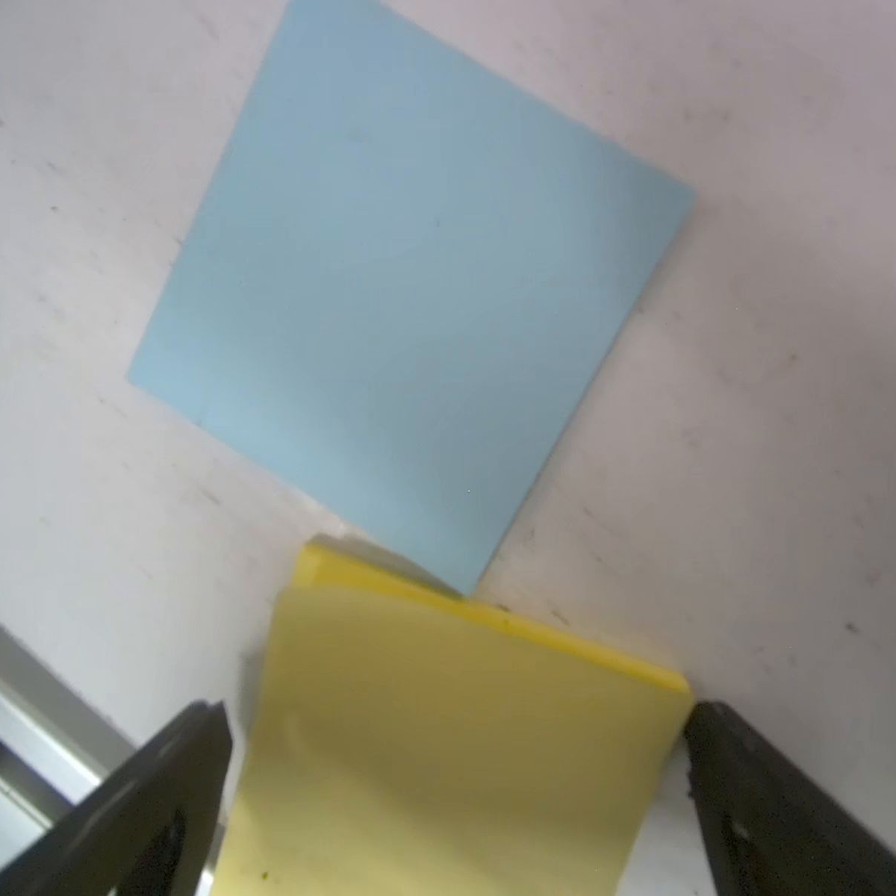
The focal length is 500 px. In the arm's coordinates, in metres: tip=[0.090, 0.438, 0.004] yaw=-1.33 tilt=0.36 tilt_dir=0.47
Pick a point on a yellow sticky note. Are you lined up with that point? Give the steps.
Yellow sticky note: pixel (452, 774)
Going straight down, the gripper lands at: (445, 732)
Gap right in the picture ≈ 0.001 m
Gap up in the picture ≈ -0.002 m
Picture right, in the arm's axes = (cos(yaw), sin(yaw)) = (cos(-1.33), sin(-1.33)) = (0.238, -0.971)
Picture up, in the arm's axes = (-sin(yaw), cos(yaw)) = (0.971, 0.238)
Move = gap right × picture right + gap up × picture up = 0.001 × (0.238, -0.971) + (-0.002) × (0.971, 0.238) = (-0.002, -0.001) m
New position = tip + move = (0.090, 0.438) + (-0.002, -0.001) = (0.088, 0.437) m
Distance to move = √((-0.002)² + (-0.001)²) = 0.002 m
Lined up (within 0.02 m)? 0.002 < 0.02, so yes
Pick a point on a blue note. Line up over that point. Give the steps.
Blue note: pixel (405, 309)
Going straight down, the gripper lands at: (445, 732)
Gap right in the picture ≈ -0.008 m
Gap up in the picture ≈ 0.073 m
Picture right, in the arm's axes = (cos(yaw), sin(yaw)) = (cos(-1.33), sin(-1.33)) = (0.238, -0.971)
Picture up, in the arm's axes = (-sin(yaw), cos(yaw)) = (0.971, 0.238)
Move = gap right × picture right + gap up × picture up = -0.008 × (0.238, -0.971) + 0.073 × (0.971, 0.238) = (0.069, 0.025) m
New position = tip + move = (0.090, 0.438) + (0.069, 0.025) = (0.159, 0.463) m
Distance to move = √(0.069² + 0.025²) = 0.073 m
Lined up before moving (within 0.02 m)? 0.073 ≥ 0.02, so no
